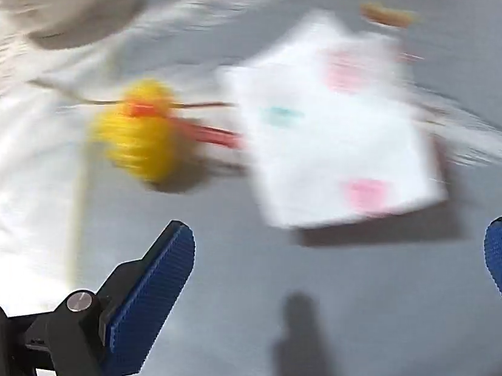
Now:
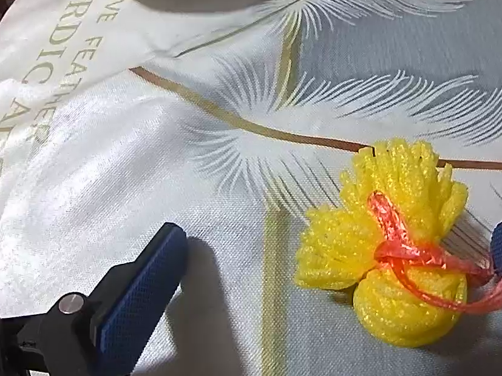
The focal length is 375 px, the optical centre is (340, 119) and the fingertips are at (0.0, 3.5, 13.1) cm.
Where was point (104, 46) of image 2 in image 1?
[16, 72]
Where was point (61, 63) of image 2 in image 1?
out of view
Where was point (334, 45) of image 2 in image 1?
[139, 54]
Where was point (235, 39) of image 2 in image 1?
[87, 58]
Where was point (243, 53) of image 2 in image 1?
[89, 65]
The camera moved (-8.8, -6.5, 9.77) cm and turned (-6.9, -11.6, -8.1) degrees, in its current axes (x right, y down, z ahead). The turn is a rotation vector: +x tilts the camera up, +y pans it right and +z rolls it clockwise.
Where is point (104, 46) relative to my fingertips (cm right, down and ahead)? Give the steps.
Match in image 1: (16, 72)
Lens distortion: too large to triangulate
Depth ≈ 16.7 cm
Right of the camera ≈ -12.5 cm
Down from the camera ≈ -3.9 cm
From the fingertips = (right, down, depth) − fingertips = (-12.5, -3.9, 16.7) − (0.0, 3.5, 13.1) = (-12.5, -7.4, 3.6) cm
If I closed now, would that point be between the fingertips? no
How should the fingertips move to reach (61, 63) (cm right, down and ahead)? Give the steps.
Match in image 1: out of view, so can't triangulate
Depth ≈ 15.8 cm
Right of the camera ≈ -15.0 cm
Down from the camera ≈ -3.0 cm
From the fingertips = (right, down, depth) − fingertips = (-15.0, -3.0, 15.8) − (0.0, 3.5, 13.1) = (-15.0, -6.5, 2.7) cm
If I closed now, would that point be between the fingertips? no
